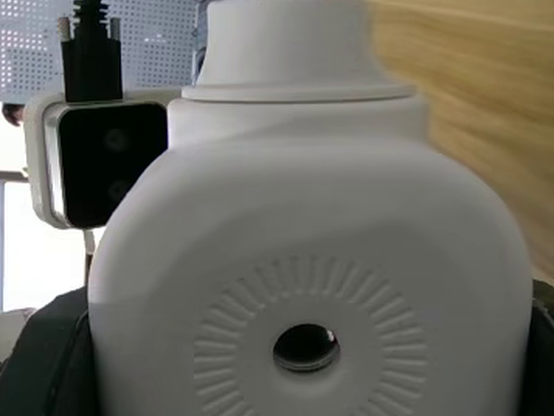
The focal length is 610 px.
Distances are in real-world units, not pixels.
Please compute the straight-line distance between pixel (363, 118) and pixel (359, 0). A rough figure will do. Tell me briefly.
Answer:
Best guess: 16 millimetres.
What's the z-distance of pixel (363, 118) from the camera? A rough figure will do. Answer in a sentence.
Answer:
It's 76 millimetres away.
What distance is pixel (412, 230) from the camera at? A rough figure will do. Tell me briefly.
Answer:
Around 72 millimetres.
